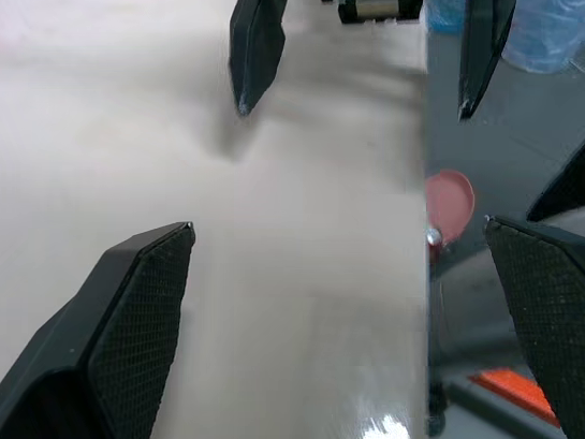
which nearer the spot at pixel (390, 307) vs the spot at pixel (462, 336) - the spot at pixel (390, 307)
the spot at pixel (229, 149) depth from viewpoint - 6.6 inches
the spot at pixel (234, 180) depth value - 6.1 inches
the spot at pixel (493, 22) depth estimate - 5.2 inches
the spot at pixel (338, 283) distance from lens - 4.9 inches
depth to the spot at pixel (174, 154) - 6.5 inches
